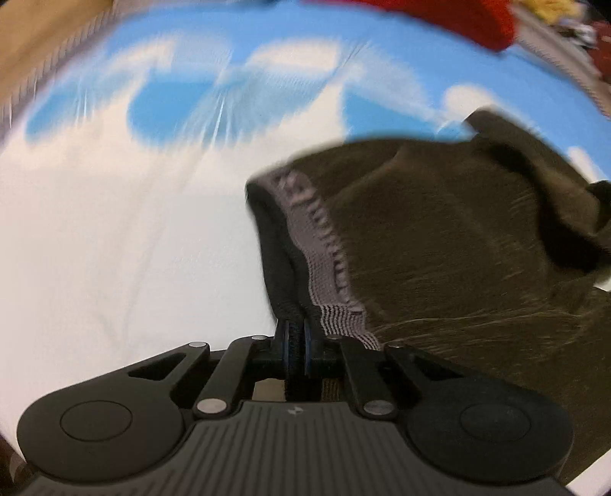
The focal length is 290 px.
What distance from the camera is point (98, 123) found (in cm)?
27.3

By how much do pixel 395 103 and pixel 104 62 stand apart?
0.52 m

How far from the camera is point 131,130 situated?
0.27m

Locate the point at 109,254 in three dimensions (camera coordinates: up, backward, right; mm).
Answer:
(0, -206, -162)

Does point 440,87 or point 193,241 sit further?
point 440,87

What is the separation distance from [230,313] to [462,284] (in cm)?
18.2

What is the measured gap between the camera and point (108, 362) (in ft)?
0.56

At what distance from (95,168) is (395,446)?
33.9 cm

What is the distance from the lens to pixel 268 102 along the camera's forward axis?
28.5 centimetres

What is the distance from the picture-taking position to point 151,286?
7.81 inches

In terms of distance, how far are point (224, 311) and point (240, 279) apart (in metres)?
0.03

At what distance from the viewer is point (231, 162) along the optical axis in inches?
9.74

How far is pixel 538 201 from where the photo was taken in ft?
0.81

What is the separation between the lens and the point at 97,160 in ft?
0.81

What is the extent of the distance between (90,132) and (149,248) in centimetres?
21.5

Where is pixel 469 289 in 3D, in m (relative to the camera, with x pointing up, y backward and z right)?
(-0.029, -0.202, 0.140)

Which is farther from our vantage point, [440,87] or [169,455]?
[440,87]

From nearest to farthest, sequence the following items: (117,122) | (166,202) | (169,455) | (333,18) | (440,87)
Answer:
(169,455) → (166,202) → (117,122) → (440,87) → (333,18)

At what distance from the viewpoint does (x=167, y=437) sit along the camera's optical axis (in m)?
0.05

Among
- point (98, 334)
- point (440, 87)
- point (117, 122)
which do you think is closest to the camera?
point (98, 334)

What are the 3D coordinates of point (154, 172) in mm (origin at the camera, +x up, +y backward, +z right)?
(78, -241, -138)

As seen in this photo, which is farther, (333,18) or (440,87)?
(333,18)

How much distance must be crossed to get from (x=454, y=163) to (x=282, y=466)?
0.31 meters
